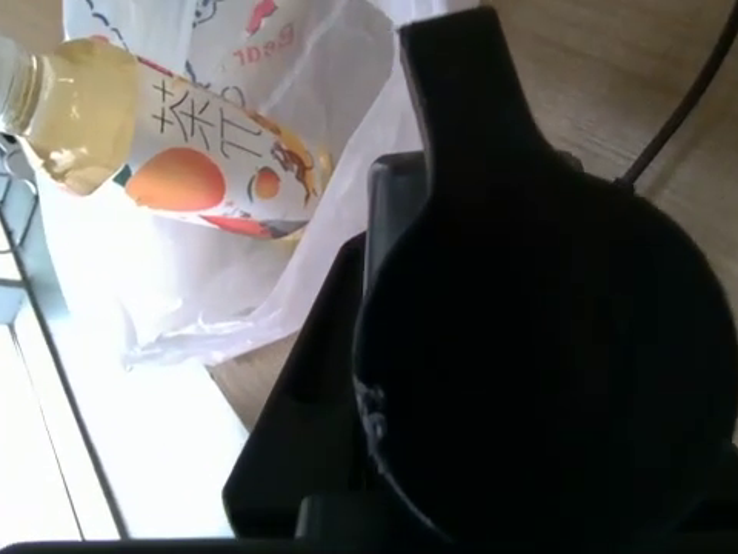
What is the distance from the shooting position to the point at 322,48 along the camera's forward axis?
0.320 metres

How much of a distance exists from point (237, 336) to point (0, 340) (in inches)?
103.46

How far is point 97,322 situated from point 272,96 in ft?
0.572

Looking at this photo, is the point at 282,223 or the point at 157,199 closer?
the point at 157,199

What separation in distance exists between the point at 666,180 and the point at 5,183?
3.308 metres

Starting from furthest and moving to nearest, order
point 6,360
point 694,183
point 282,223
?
1. point 6,360
2. point 282,223
3. point 694,183

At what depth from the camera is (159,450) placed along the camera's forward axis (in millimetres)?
1657

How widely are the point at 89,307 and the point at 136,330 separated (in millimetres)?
27

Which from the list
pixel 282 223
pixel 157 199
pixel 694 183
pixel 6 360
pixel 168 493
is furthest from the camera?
pixel 6 360

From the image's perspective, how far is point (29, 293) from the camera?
2.527 metres

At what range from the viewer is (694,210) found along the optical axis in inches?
7.41

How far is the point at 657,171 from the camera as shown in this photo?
0.199 meters

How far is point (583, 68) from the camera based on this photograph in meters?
0.229

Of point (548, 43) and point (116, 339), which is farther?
point (116, 339)

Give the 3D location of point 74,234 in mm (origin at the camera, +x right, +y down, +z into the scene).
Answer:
(-168, -24, 302)

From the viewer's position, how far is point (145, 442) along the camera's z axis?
171.5cm

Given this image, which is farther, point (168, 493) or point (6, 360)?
point (6, 360)

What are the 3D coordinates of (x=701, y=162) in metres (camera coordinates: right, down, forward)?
(0.133, -0.046, 0.189)

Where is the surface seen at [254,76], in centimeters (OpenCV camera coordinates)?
(-7.5, -13.3, 33.9)

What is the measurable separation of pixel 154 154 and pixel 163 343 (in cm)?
11.6

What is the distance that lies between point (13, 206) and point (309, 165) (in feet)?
10.212

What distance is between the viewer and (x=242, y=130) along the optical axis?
0.251 m

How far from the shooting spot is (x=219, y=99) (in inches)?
9.76
